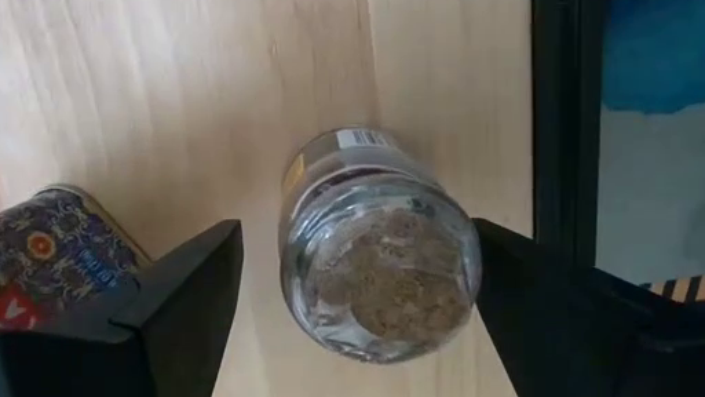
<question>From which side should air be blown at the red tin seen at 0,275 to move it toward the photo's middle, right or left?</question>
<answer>left</answer>
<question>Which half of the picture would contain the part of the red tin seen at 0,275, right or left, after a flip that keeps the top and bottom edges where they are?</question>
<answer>right</answer>
